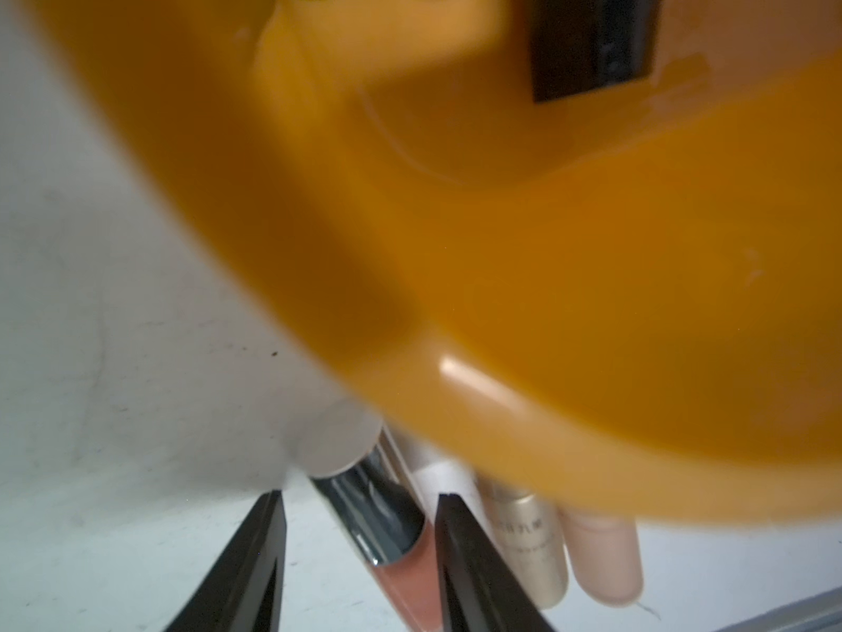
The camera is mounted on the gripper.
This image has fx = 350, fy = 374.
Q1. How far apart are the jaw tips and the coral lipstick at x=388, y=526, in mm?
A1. ~15 millimetres

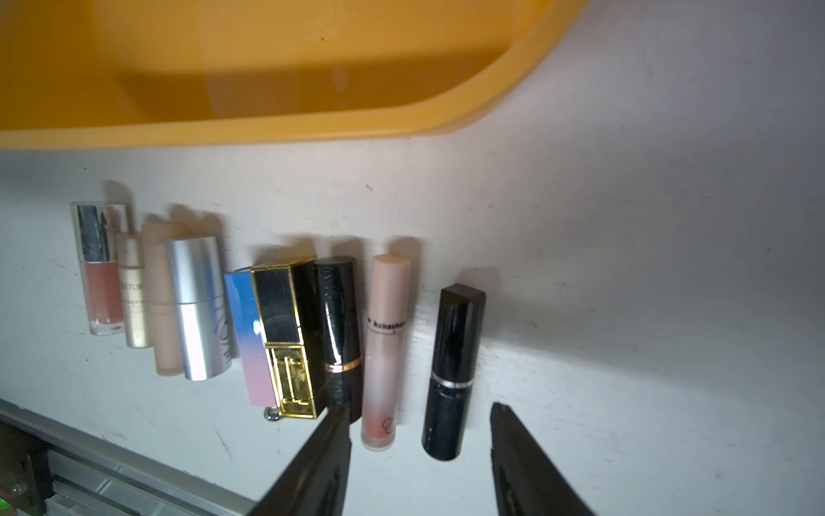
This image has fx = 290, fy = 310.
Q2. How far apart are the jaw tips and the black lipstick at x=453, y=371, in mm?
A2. ~36 millimetres

